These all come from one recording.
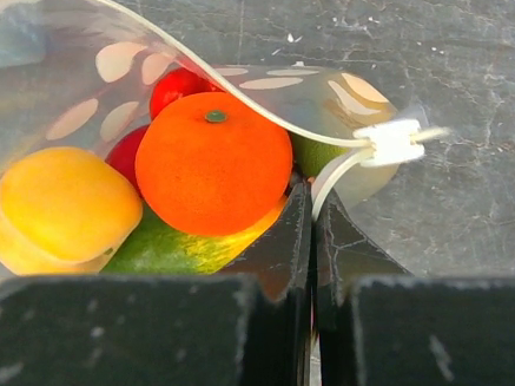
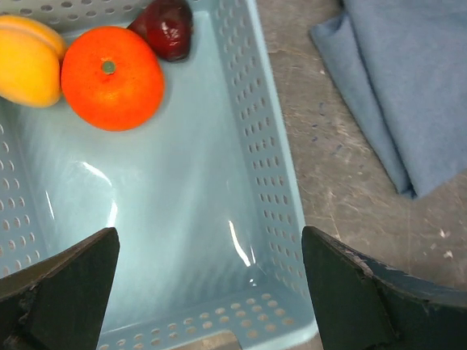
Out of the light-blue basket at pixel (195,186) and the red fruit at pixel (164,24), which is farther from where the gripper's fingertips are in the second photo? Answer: red fruit
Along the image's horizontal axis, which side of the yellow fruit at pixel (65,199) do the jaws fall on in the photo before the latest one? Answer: right
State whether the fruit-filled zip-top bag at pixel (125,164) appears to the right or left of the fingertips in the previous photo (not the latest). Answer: left
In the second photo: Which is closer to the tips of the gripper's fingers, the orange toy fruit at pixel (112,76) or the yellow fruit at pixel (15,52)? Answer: orange toy fruit
